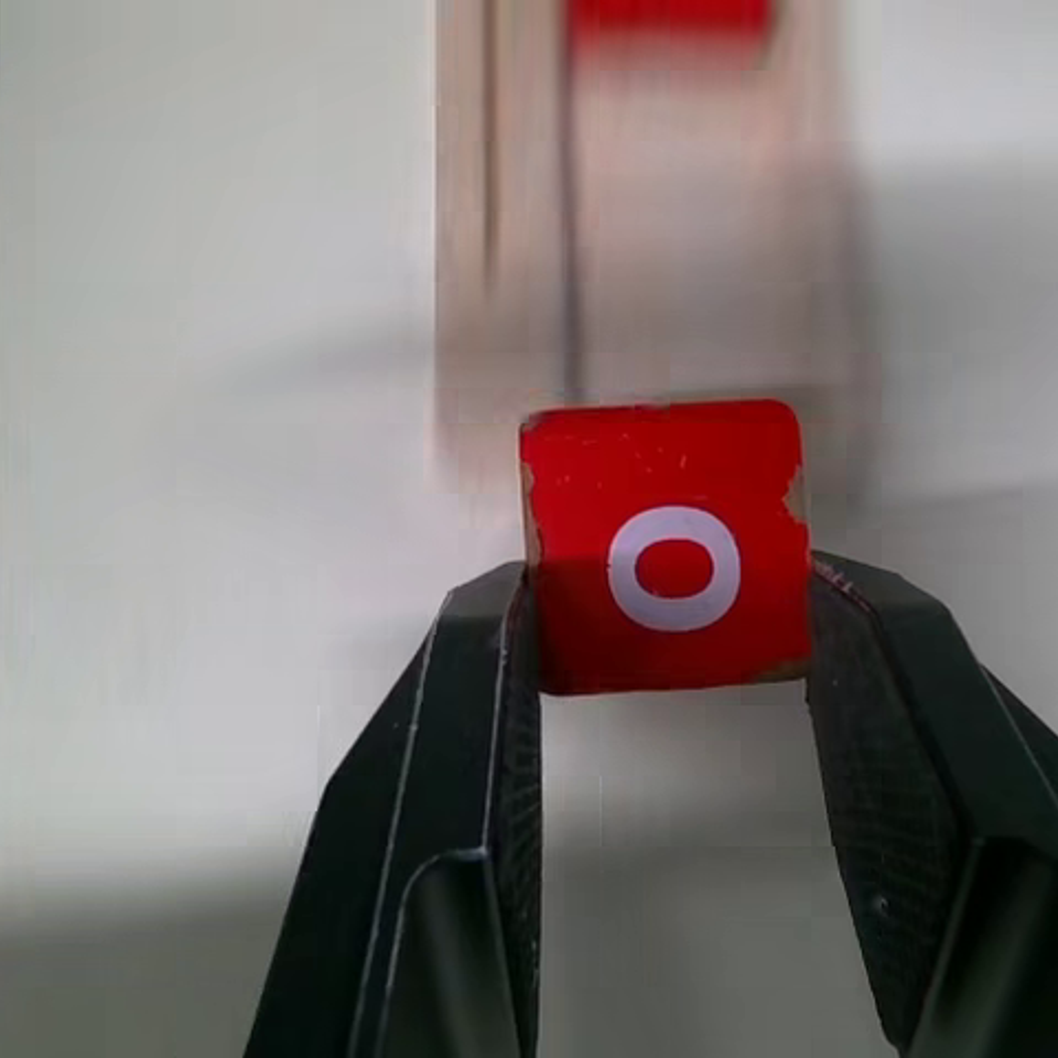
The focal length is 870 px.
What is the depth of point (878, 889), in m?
0.072
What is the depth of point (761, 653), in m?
0.095
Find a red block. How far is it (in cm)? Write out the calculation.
Pixel: (666, 527)
Endpoints: (660, 408), (674, 687)
Apparent size = √((674 − 660)² + (687 − 408)²) = 279 px
Physical size ≈ 3.1 cm
Distance = focal length × physical size ÷ apparent size = 870 × 3.1 ÷ 279 = 9.7 cm
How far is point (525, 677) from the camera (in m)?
0.082
